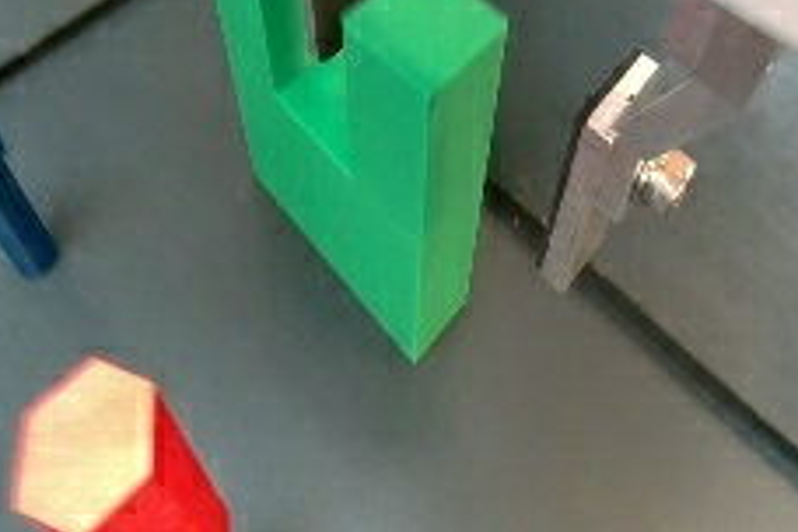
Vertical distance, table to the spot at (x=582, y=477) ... 0.0 inches
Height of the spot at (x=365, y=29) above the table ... 4.0 inches
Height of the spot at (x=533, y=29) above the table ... 1.7 inches
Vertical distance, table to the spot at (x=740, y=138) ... 2.0 inches
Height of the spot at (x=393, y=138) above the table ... 3.2 inches
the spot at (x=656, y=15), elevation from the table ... 2.4 inches
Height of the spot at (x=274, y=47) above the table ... 2.7 inches
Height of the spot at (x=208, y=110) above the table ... 0.0 inches
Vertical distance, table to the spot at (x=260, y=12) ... 3.2 inches
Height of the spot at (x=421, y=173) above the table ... 3.2 inches
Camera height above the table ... 7.3 inches
